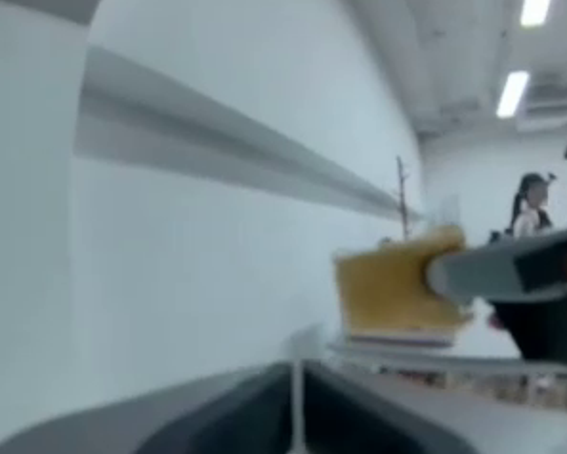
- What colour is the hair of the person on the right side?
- Dark, almost black
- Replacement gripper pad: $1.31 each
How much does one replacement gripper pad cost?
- One replacement gripper pad costs $1.31.
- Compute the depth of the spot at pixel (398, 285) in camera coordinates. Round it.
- about 17cm
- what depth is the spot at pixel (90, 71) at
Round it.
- about 41cm
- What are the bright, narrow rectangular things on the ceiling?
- Ceiling lights
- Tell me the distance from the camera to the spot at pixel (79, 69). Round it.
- about 36cm
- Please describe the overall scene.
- This is a blurry, wide-angle indoor view with a large pale wall on the left and a dark gripper at the bottom edge. A yellow, boxy object sits right of centre beside a grey cylindrical part. A person stands in the background under a lit ceiling.
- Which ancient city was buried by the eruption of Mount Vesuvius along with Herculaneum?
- Pompeii
